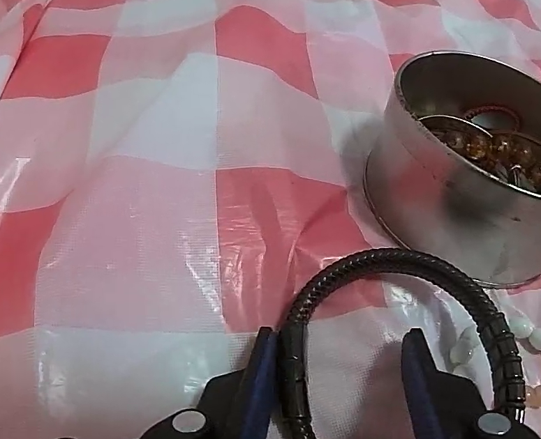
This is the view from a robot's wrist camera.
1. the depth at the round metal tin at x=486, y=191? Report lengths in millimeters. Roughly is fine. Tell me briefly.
121 millimeters from the camera.
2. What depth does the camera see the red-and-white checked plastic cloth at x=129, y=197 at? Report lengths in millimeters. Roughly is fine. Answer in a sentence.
I'd say 130 millimeters.
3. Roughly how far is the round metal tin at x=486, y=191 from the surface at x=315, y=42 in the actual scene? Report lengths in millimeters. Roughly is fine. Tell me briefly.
About 144 millimeters.
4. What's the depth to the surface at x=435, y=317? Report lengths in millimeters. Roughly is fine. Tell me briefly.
135 millimeters from the camera.
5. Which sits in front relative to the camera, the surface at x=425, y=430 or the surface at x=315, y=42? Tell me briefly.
The surface at x=425, y=430.
